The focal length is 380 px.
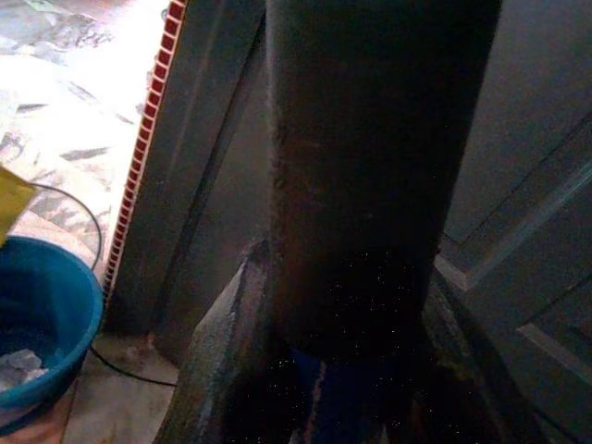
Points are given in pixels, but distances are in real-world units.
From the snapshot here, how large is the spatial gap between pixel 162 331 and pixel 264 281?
2.778 feet

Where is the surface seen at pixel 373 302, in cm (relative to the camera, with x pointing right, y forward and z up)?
(1.2, 5.8, -1.3)

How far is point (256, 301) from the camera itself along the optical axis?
0.207 ft

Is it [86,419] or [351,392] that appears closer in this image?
[351,392]

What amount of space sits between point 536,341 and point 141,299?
26.90 inches

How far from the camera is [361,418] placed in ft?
0.22

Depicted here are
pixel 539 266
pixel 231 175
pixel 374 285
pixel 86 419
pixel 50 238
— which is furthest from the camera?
pixel 50 238

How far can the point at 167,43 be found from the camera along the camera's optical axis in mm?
462

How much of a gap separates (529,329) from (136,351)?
76.3 centimetres

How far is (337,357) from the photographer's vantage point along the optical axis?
0.205 ft

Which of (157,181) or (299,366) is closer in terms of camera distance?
(299,366)

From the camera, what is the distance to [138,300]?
0.77 metres

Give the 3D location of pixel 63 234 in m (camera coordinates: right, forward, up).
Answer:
(-0.589, 0.945, -0.042)

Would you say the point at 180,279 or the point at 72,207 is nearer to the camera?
the point at 180,279

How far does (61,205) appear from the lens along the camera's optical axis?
100.7 centimetres

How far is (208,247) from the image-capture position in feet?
2.11

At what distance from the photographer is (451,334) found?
0.202 feet

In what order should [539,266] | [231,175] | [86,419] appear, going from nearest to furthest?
[539,266] → [231,175] → [86,419]

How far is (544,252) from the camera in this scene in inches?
16.09

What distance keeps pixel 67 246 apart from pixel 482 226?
92.7cm

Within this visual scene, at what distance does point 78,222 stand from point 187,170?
597 millimetres

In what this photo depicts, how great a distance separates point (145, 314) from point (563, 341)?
73.2 cm

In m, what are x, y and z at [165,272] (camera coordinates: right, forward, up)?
(-0.249, 0.713, -0.103)
